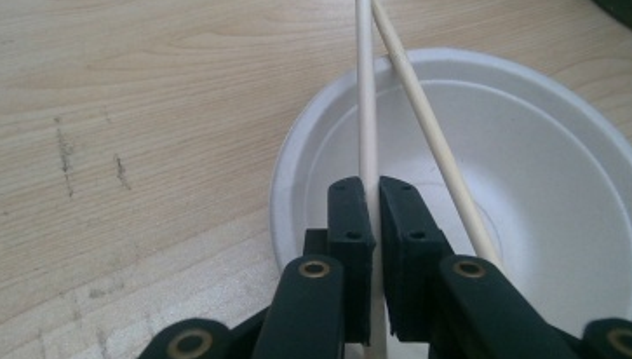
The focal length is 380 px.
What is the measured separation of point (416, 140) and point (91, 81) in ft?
0.52

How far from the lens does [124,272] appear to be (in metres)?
0.15

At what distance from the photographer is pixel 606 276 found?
0.441 feet

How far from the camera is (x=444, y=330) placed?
0.07 metres

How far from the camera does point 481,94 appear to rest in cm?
15.3

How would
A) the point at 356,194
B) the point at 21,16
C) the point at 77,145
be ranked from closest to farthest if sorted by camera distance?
the point at 356,194 → the point at 77,145 → the point at 21,16

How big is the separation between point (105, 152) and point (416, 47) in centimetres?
16.6

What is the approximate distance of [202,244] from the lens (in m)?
0.15

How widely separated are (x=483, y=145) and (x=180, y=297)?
141 millimetres

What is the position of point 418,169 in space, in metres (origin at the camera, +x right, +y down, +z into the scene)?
(0.047, -0.004, 0.172)

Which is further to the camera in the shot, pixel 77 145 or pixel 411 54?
pixel 77 145

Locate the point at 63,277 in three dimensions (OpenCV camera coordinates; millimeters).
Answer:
(-96, 37, 145)

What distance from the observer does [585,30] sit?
0.23 meters

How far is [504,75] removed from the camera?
146 mm

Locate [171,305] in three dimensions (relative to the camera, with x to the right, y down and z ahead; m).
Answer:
(-0.054, 0.048, 0.143)

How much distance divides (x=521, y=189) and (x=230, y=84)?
0.14 metres

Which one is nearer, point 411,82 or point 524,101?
point 411,82

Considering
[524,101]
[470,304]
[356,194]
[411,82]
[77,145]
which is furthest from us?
[77,145]

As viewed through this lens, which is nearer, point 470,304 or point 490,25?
point 470,304

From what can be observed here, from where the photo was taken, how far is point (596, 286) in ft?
0.45

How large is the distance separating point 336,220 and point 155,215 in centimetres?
10.2

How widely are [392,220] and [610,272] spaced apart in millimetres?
106

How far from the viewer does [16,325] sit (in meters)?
0.14
